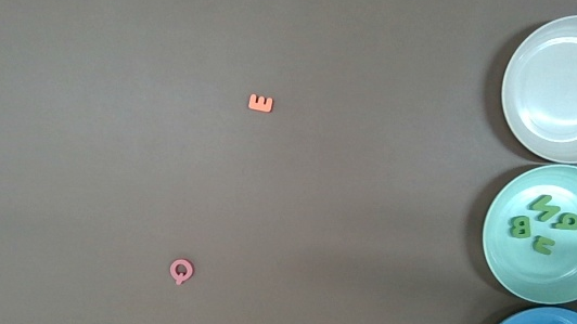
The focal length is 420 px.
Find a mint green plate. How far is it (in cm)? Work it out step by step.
Location: (546, 222)
Opposite edges: (545, 166), (545, 302)
Apparent size = 302 − 166 = 136 px
True size ≈ 19.5 cm
Distance from the camera = focal length × true size / apparent size = 420 × 19.5 / 136 = 60.2 cm
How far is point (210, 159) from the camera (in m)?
0.61
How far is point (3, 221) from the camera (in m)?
0.63
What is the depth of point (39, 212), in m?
0.63
